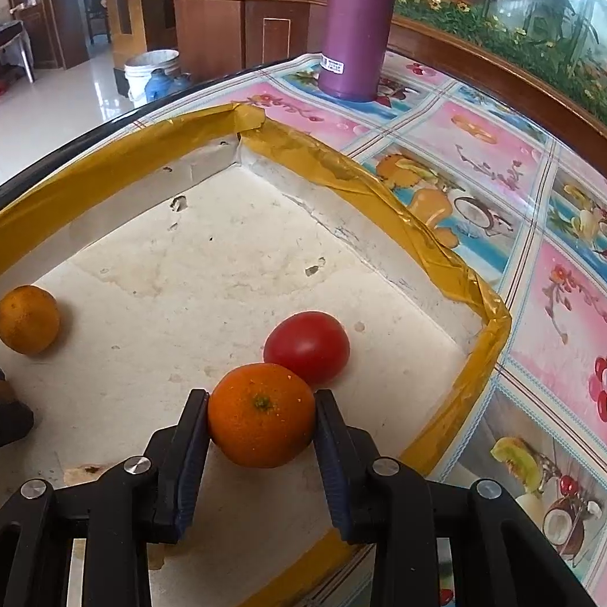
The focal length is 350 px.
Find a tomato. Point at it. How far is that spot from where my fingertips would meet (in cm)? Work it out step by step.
Where the fingertips would meet: at (259, 405), depth ≈ 12.9 cm
Tomato: at (309, 343), depth ≈ 12.6 cm
Forward = object depth − fingertip depth = 12.6 − 12.9 = -0.3 cm
Right of the fingertips ≈ 1.8 cm
Down from the fingertips ≈ -2.4 cm
Straight-line distance = √(forward² + right² + down²) = √((-0.3)² + 1.8² + (-2.4)²) = 3.0 cm
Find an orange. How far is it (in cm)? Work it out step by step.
Pixel: (261, 407)
Edge pixels: (207, 415), (314, 415)
Size in the image = 314 − 207 = 107 px
Real size ≈ 3.3 cm
Distance from the camera = focal length × real size ÷ size in the image = 350 × 3.3 ÷ 107 = 10.8 cm
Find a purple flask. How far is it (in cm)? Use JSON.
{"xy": [366, 30], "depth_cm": 23.6}
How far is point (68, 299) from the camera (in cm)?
16.3
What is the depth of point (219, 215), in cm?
19.1
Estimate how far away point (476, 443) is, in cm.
12.8
